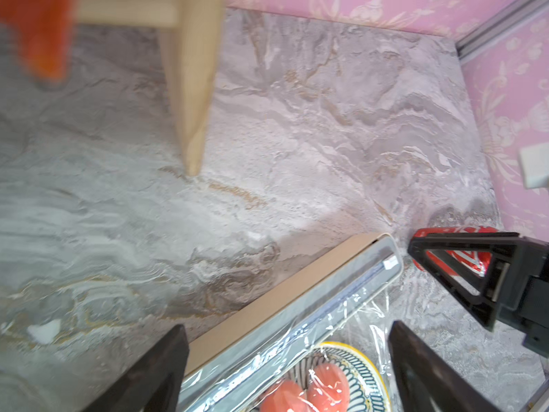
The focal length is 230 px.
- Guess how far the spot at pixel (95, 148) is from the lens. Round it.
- 24 centimetres
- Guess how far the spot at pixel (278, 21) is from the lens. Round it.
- 33 centimetres
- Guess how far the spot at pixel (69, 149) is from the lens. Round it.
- 24 centimetres
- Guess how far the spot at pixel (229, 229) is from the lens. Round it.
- 28 centimetres
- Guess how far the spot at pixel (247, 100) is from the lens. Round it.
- 30 centimetres
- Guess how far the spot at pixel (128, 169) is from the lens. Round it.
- 25 centimetres
